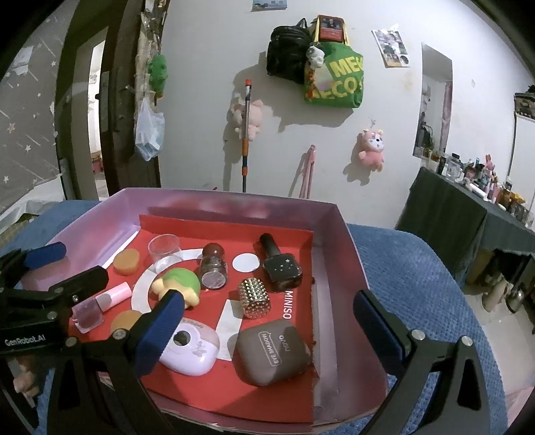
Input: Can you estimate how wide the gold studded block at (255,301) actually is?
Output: 2.5 cm
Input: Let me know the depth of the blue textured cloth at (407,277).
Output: 23.1 cm
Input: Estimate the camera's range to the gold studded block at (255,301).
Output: 16.6 cm
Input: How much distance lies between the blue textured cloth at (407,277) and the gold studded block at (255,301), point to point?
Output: 21.3 cm
